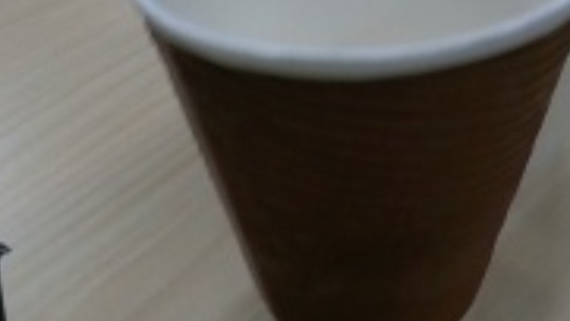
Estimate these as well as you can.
Question: Which one is more distant from the lens: pixel [89, 17] or pixel [376, 297]?
1. pixel [89, 17]
2. pixel [376, 297]
Answer: 1

Question: Which is nearer in depth, pixel [395, 221] or pixel [140, 99]?
1. pixel [395, 221]
2. pixel [140, 99]
Answer: 1

Question: need distance pixel [140, 237] to pixel [29, 152]
1. 0.028 metres
2. 0.111 metres
3. 0.070 metres
4. 0.044 metres
Answer: 3

Question: Give me the range from the camera to pixel [29, 152].
1. 1.184 metres
2. 0.558 metres
3. 0.263 metres
4. 0.124 metres
Answer: 3

Question: Distance from pixel [89, 17] to pixel [140, 99]?
1. 0.018 metres
2. 0.038 metres
3. 0.081 metres
Answer: 3

Question: is pixel [303, 247] further away than 0.3 metres from cam
1. Yes
2. No
Answer: 2

